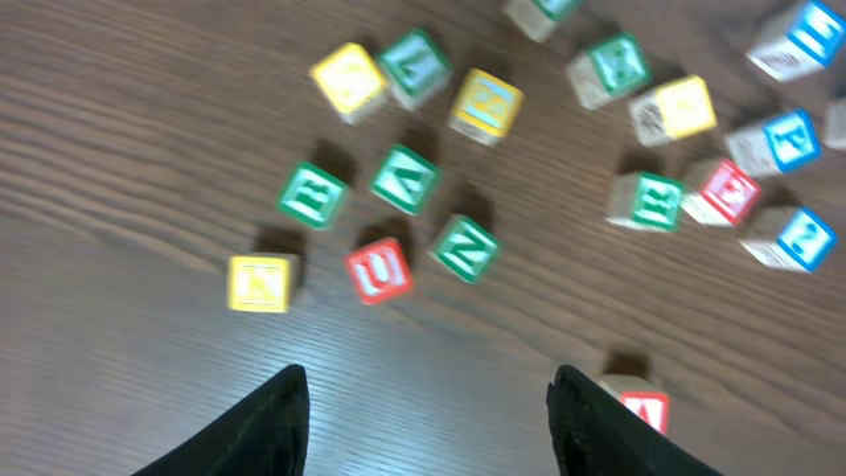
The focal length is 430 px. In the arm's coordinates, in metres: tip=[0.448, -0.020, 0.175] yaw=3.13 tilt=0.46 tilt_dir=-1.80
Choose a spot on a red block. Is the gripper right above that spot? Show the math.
Red block: at (377, 266)
Where the gripper would land: (396, 294)
Error right in the image ≈ -0.011 m
Error up in the image ≈ 0.016 m
Image right, in the arm's axes = (cos(yaw), sin(yaw)) = (cos(3.13), sin(3.13)) = (-1.000, 0.012)
Image up, in the arm's axes = (-sin(yaw), cos(yaw)) = (-0.012, -1.000)
Move = error right × image right + error up × image up = -0.011 × (-1.000, 0.012) + 0.016 × (-0.012, -1.000) = (0.011, -0.016) m
New position = tip + move = (0.448, -0.020) + (0.011, -0.016) = (0.459, -0.036) m
Distance to move = √(0.011² + (-0.016)²) = 0.019 m
Lined up (within 0.02 m)? 0.019 < 0.02, so yes
